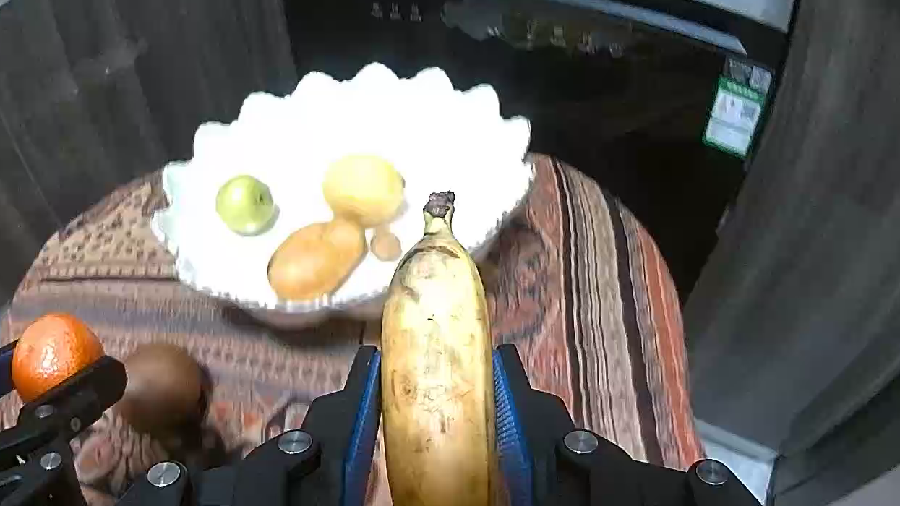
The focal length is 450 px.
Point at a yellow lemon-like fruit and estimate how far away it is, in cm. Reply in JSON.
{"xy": [362, 188], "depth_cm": 31.5}
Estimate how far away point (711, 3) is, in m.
0.268
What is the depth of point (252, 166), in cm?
37.3
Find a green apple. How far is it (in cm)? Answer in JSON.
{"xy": [245, 206], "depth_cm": 32.2}
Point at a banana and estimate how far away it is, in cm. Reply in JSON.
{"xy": [436, 394], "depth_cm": 9.8}
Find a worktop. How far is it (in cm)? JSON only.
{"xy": [603, 264], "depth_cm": 31.1}
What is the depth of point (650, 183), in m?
0.412
